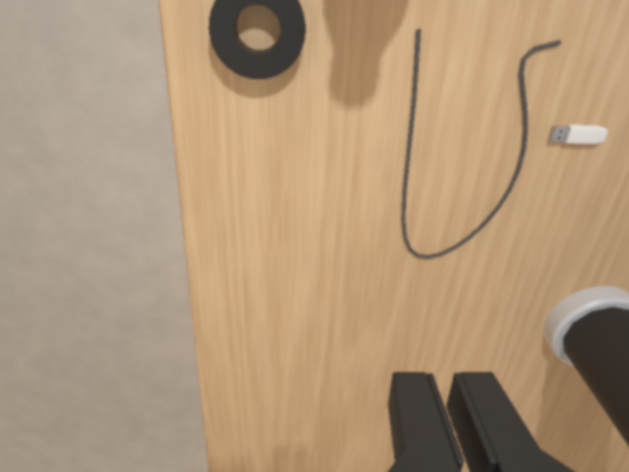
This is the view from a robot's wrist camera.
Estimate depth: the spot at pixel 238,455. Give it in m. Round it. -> 0.58
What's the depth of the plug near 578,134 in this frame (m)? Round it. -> 0.37
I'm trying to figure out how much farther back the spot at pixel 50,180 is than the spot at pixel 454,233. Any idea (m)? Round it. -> 0.62
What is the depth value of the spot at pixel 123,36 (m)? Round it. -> 0.88
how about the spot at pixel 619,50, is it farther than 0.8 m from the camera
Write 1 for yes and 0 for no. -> 0
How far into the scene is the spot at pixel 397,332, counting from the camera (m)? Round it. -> 0.48
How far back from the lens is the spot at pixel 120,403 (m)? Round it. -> 1.45
